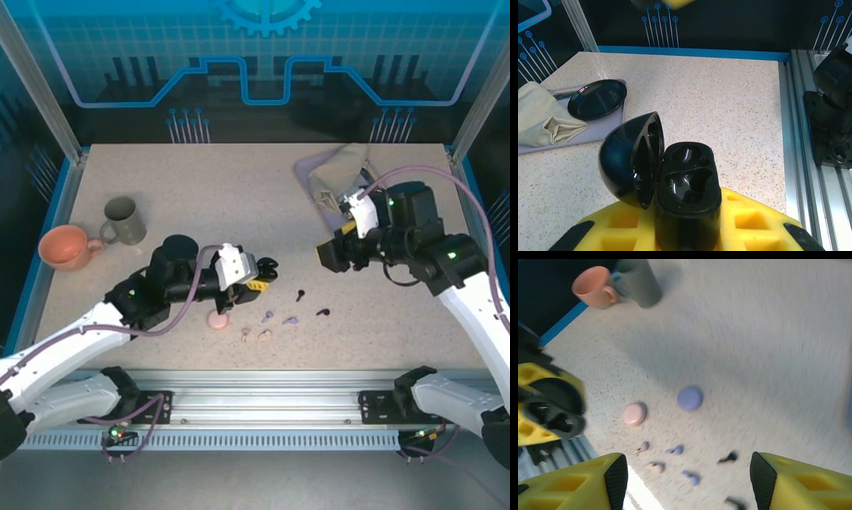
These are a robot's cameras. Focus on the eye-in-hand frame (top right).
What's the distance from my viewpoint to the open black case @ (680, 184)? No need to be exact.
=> 0.07 meters
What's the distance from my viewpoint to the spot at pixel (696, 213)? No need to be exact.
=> 0.06 meters
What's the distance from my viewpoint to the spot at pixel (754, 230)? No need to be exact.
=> 0.07 meters
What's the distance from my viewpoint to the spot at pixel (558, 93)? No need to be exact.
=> 0.56 meters
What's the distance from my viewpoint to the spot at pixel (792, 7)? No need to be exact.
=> 0.54 meters
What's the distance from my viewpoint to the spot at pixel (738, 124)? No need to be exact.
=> 0.43 meters
